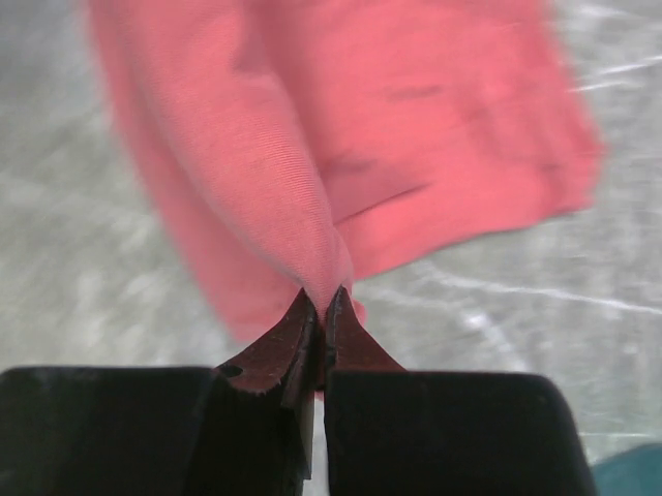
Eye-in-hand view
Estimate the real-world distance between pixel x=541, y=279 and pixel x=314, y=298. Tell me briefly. Close to 23.6 cm.
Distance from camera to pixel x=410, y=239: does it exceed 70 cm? No.
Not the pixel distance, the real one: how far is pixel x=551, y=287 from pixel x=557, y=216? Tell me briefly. Looks like 5.4 cm.
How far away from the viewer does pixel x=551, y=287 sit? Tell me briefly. 30.5 cm.
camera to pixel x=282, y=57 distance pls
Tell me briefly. Depth: 24.3 cm.
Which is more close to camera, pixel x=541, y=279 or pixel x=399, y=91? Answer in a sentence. Pixel x=399, y=91 sits closer.
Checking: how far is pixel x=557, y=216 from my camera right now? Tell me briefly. 29.4 cm from the camera.
